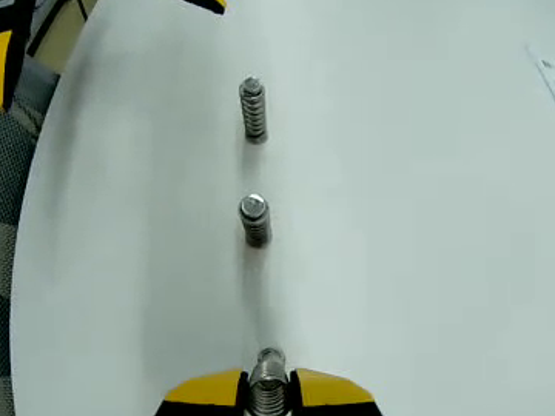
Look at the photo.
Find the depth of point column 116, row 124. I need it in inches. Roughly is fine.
10 in.
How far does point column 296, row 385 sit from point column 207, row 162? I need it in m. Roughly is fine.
0.18 m.
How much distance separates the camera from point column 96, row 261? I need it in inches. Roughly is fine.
8 in.
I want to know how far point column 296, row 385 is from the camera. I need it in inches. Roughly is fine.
4 in.
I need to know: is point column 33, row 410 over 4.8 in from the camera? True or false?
True.
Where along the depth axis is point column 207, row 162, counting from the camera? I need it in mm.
236 mm.
